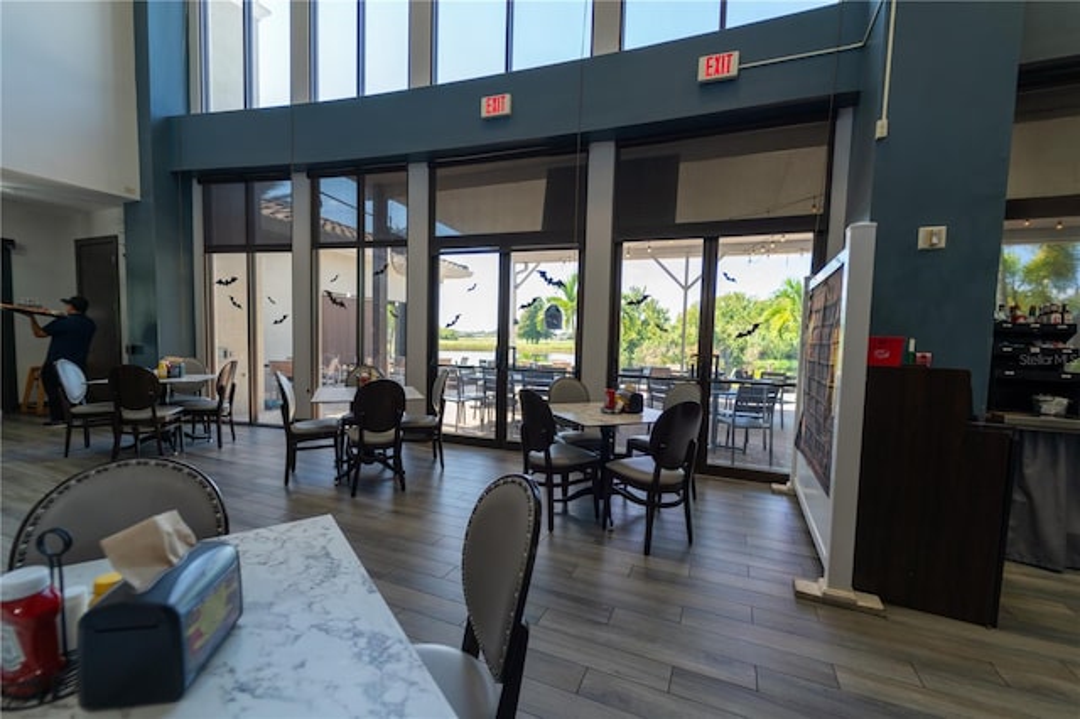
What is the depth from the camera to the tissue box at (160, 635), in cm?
67.7
